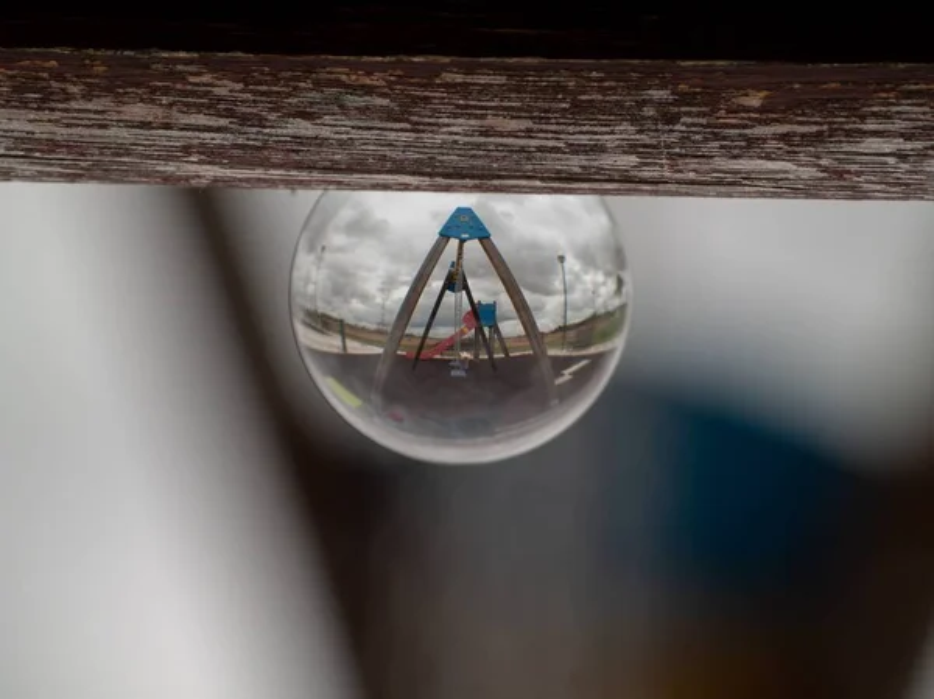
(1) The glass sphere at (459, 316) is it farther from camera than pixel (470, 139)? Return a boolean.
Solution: True
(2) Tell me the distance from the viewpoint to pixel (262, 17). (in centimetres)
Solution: 30.1
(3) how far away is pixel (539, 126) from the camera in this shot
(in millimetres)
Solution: 325
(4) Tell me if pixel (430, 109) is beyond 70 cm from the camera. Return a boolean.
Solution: False
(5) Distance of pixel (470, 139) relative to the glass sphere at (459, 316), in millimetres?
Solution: 91
